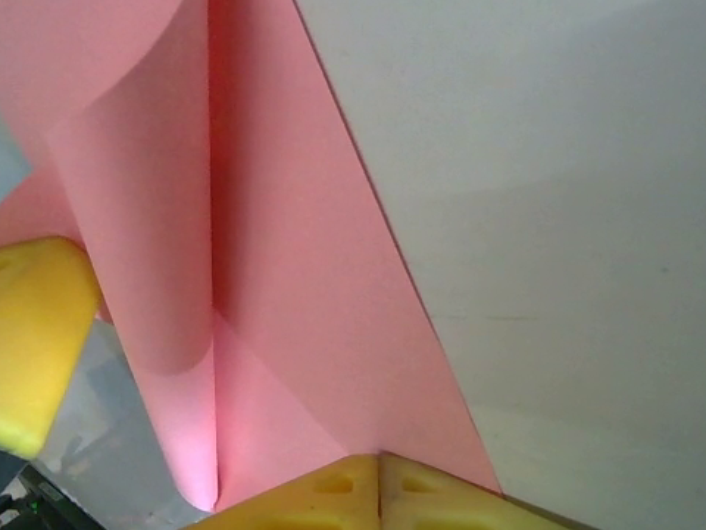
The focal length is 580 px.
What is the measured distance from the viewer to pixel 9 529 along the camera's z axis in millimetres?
417

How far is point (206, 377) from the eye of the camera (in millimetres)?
113

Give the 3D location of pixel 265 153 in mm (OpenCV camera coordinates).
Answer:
(-12, -15, 77)

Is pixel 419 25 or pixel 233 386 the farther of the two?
pixel 233 386

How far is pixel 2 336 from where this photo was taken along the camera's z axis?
105mm

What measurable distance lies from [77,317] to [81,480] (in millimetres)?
254

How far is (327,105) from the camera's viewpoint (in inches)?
2.60

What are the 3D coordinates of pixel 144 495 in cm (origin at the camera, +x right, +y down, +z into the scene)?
(-8.4, 9.3, 23.2)

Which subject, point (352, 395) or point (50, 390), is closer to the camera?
point (352, 395)

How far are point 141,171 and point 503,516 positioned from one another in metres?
0.063

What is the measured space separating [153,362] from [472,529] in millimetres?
62

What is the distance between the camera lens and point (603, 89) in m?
0.045

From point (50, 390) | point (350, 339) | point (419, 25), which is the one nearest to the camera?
point (419, 25)

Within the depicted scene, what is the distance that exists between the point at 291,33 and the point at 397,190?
2.1cm

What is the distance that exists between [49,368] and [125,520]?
21.3 cm

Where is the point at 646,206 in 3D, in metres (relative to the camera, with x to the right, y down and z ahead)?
(0.024, -0.005, 0.047)

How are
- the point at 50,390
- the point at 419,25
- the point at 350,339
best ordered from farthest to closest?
the point at 50,390
the point at 350,339
the point at 419,25

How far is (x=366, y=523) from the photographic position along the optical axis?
6.9 cm

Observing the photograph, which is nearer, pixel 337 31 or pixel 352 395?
pixel 337 31

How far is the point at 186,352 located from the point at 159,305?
0.014 m

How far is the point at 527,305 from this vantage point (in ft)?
0.195

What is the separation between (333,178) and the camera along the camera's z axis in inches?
2.80

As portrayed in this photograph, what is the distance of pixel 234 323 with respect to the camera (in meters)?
0.106
